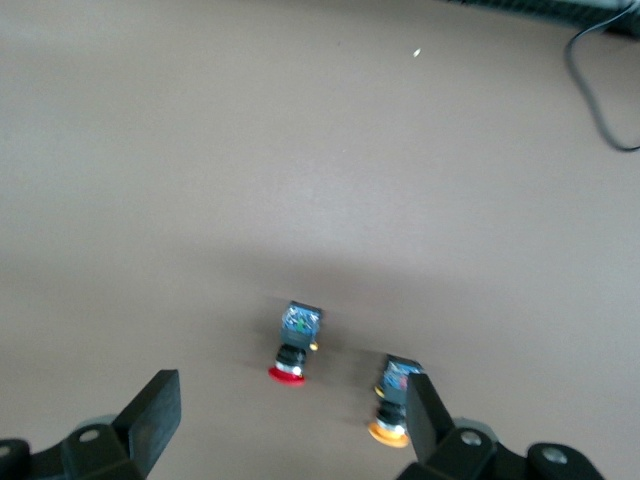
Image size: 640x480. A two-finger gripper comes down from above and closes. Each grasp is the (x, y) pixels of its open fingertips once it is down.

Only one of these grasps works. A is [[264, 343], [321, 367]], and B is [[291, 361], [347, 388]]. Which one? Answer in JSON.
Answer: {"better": "A", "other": "finger_hits_object"}

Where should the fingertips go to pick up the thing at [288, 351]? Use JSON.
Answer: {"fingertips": [[272, 331], [327, 348]]}

